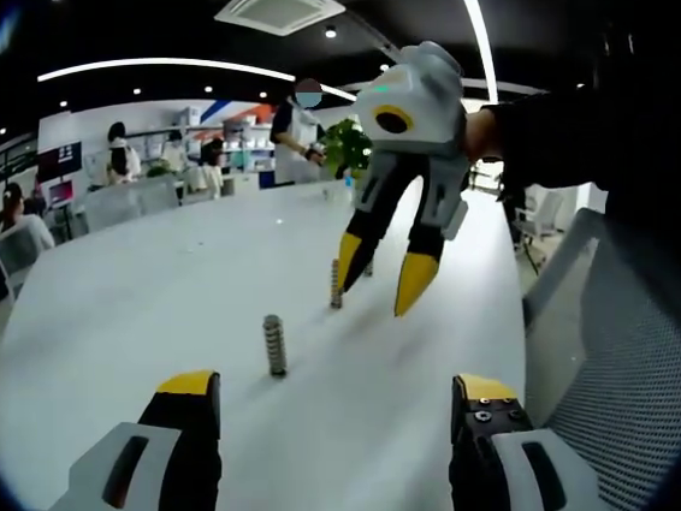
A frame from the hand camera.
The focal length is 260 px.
I'm trying to figure out if the spot at [171, 250] or the spot at [208, 114] is closer to the camera. Which?
The spot at [171, 250]
What's the camera depth reading for the spot at [193, 307], in millimetres? No need to be exact.
277 millimeters
I'd like the distance from the camera to the spot at [345, 434]. Answer in millimetres. No need to be exact.
144 millimeters
Depth reading at the spot at [351, 338], in millimetres? No need to be exact.
245 millimeters
